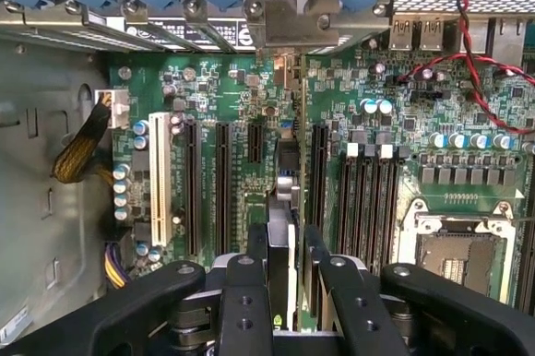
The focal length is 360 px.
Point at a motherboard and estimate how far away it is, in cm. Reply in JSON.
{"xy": [410, 178], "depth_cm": 23.6}
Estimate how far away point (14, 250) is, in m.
0.16
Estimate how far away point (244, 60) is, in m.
0.23
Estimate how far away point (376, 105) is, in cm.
22.3
